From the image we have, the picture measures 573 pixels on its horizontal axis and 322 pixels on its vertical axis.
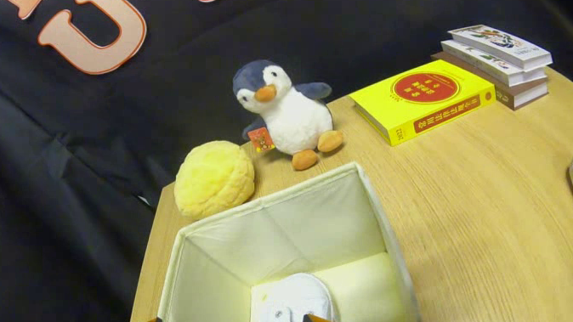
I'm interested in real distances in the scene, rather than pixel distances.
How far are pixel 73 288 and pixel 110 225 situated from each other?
30.0 cm

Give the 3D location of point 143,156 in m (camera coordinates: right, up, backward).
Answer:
(-0.478, 0.031, -0.859)

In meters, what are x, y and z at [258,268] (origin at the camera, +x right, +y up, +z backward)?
(-0.029, -0.142, -0.301)

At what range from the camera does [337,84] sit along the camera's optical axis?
72.5cm

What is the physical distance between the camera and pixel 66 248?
0.62 m

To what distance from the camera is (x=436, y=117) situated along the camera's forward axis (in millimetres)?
445

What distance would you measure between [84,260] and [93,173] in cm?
34.7

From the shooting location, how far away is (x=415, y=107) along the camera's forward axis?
1.526 ft

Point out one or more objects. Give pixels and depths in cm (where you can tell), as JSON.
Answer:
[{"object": "plush penguin", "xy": [289, 115], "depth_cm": 48.4}, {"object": "yellow plush ball", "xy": [213, 178], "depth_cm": 45.7}, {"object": "cream fabric storage box", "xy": [202, 267], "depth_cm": 25.3}, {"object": "wooden table", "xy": [483, 231]}, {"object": "yellow book", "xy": [426, 98], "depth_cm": 47.1}]

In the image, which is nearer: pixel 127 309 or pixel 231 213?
pixel 231 213

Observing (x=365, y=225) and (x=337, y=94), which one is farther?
(x=337, y=94)

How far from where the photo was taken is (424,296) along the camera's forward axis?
247 millimetres

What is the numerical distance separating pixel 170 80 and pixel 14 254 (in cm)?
70.8

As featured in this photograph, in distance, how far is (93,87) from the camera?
65.5cm

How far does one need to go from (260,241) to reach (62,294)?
74.4 cm

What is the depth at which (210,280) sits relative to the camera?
0.25 meters

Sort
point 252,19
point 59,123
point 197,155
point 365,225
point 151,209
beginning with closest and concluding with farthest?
point 365,225 < point 197,155 < point 252,19 < point 59,123 < point 151,209

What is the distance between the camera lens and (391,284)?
10.74 inches
